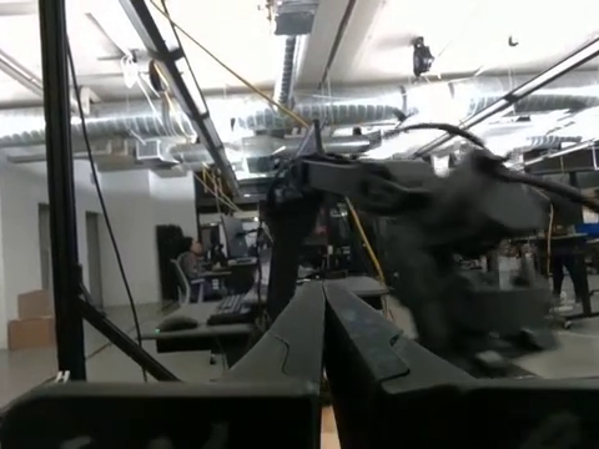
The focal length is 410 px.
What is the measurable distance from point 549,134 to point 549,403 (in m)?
5.749

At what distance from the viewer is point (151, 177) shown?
514.2 centimetres

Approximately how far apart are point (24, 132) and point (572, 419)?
191.73 inches

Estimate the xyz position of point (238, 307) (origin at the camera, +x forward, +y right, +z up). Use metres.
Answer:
(1.249, -0.189, -0.258)

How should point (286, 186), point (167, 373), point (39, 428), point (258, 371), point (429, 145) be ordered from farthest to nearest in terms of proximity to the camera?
point (429, 145) > point (167, 373) > point (286, 186) > point (258, 371) > point (39, 428)

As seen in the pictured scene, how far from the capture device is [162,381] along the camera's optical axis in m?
0.728

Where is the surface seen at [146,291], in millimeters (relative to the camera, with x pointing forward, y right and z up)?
(5105, -1964, -858)

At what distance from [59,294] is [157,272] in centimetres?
473.6

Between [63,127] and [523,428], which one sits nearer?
[523,428]

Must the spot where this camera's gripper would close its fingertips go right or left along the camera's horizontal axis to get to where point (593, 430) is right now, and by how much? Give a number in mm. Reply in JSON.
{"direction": "right", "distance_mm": 20}

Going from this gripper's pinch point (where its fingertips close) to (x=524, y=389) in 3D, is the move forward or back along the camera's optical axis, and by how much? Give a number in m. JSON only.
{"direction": "back", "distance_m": 0.073}

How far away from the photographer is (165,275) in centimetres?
517.3

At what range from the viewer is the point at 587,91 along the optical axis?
424.3 centimetres

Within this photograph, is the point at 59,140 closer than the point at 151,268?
Yes

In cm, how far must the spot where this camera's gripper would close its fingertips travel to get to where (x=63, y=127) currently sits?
72.8

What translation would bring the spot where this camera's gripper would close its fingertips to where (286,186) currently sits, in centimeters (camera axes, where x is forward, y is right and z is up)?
(45.8, -2.6, 7.2)

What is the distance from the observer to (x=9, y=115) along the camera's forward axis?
3890 millimetres

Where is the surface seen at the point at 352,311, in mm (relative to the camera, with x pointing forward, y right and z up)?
(85, 11, -18)

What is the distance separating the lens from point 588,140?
4873mm

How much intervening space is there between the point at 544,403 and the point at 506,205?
1.042 feet

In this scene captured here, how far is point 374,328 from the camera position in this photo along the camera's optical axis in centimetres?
7.6

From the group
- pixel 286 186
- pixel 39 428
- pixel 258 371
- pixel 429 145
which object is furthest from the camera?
pixel 429 145

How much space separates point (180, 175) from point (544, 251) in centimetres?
421.8

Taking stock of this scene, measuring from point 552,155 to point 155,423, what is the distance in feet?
19.164

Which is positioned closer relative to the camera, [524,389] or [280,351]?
[524,389]

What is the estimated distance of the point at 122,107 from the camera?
3989 mm

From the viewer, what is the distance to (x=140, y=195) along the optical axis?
16.776 feet
